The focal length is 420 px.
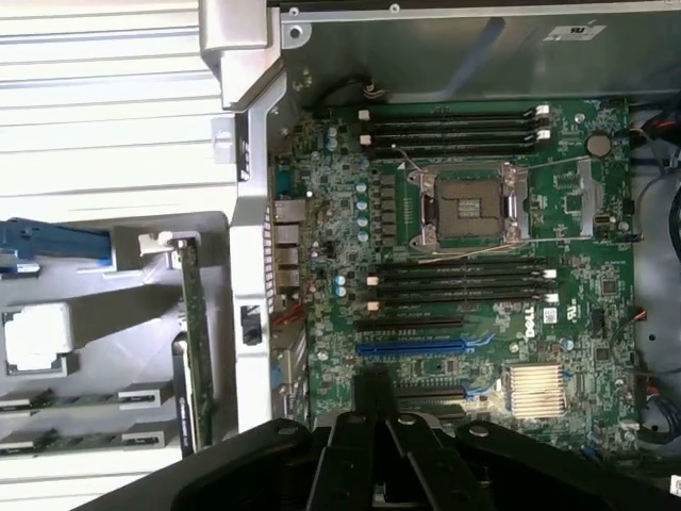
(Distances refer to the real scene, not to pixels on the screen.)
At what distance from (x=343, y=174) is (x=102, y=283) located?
235 millimetres

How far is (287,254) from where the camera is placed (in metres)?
0.341

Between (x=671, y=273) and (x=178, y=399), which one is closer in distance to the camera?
(x=178, y=399)

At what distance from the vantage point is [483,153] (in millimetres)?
354

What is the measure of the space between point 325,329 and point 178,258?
134mm

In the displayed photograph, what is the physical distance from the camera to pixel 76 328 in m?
0.239

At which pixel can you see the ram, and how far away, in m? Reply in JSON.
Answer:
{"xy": [75, 400], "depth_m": 0.363}

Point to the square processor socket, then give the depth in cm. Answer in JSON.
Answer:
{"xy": [468, 203], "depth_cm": 35.5}

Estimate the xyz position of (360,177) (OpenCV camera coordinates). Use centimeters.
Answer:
(1.7, -7.1, 35.7)

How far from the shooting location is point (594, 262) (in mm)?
356

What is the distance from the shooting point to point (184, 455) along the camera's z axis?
0.303 metres

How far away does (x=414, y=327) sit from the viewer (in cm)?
35.5

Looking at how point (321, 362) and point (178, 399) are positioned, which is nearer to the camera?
point (178, 399)

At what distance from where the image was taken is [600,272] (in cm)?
35.6

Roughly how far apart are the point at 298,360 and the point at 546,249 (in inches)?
9.05

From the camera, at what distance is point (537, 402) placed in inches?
13.99

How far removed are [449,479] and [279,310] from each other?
0.849 ft

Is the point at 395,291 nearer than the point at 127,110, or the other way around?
the point at 395,291

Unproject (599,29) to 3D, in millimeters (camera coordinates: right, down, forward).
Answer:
(151, -135, 241)
